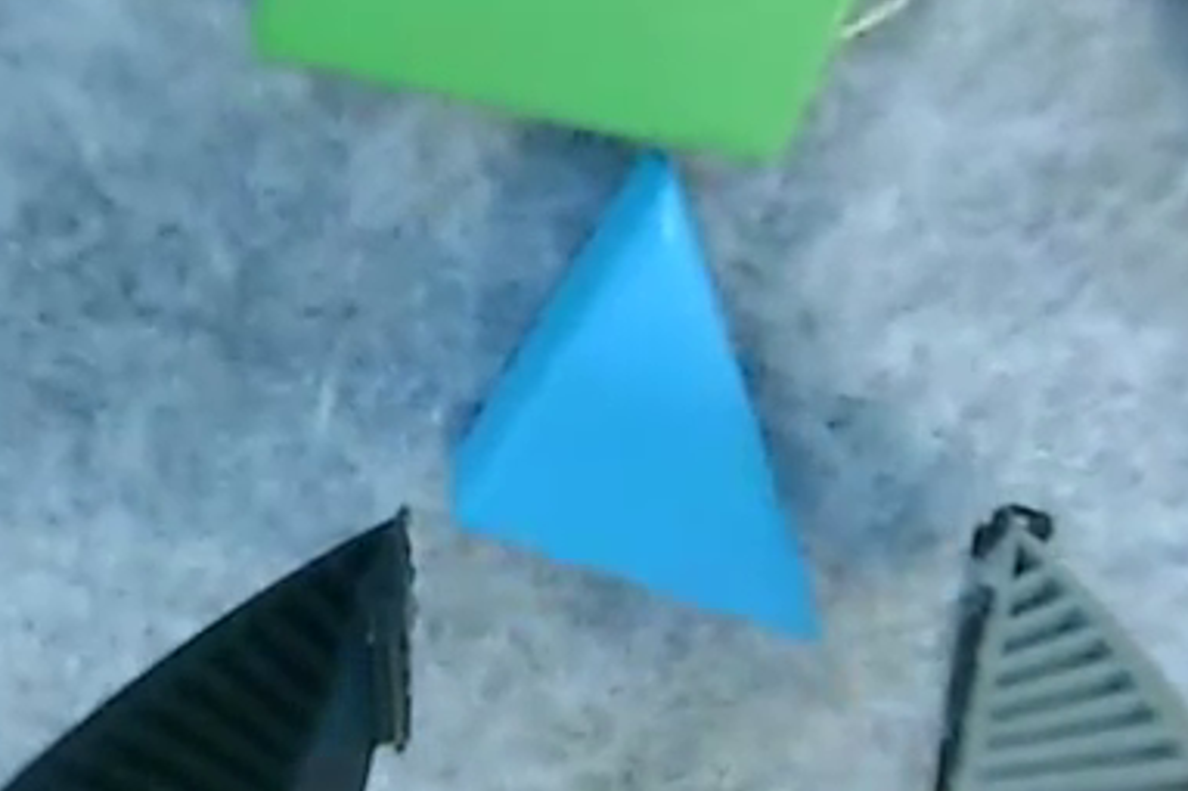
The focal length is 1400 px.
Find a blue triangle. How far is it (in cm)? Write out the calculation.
Location: (631, 432)
Endpoints: (454, 484), (746, 389)
Size in pixels = √((746 - 454)² + (484 - 389)²) = 307 px
True size ≈ 2.5 cm
Distance from the camera = focal length · true size / size in pixels = 1400 · 2.5 / 307 = 11.4 cm
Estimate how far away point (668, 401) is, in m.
0.106
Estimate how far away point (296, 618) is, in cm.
11.3
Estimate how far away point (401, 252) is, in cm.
10.7
